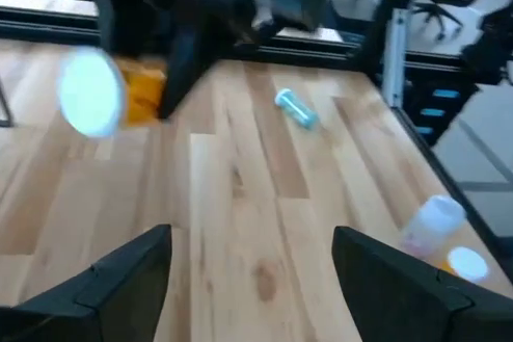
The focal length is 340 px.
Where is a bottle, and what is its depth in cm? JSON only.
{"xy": [439, 217], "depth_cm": 30.1}
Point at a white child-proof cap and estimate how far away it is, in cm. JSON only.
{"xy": [467, 263], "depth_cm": 26.5}
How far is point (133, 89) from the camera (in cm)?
18.1
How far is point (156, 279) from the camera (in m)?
0.088
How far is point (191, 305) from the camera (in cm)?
27.3
